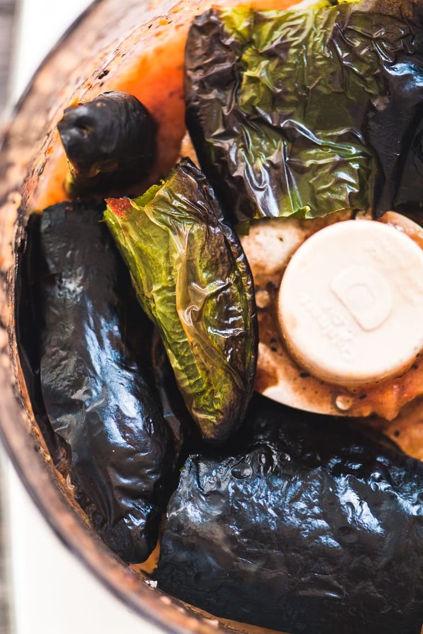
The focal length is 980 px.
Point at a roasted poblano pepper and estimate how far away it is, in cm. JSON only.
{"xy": [102, 379], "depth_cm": 26.3}
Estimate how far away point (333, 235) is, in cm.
28.3
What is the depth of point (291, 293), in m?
0.28
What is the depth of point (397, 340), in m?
0.28
